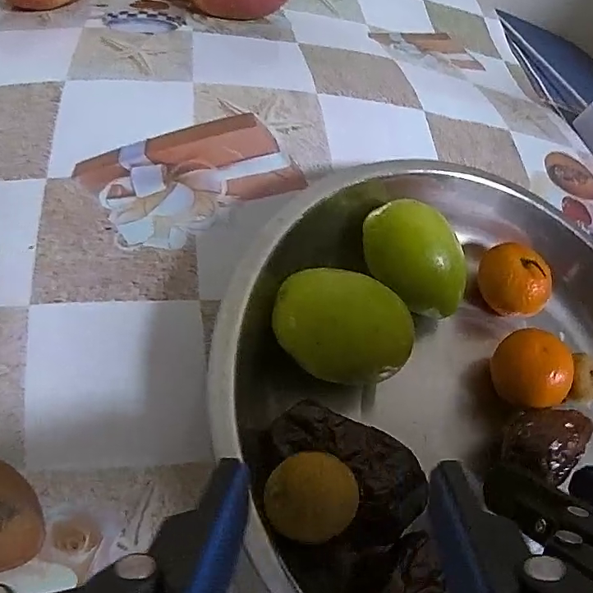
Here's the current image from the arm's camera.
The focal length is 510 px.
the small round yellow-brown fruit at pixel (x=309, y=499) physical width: 0.026 m
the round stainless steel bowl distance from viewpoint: 0.202 m
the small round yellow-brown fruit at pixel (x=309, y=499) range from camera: 0.129 m
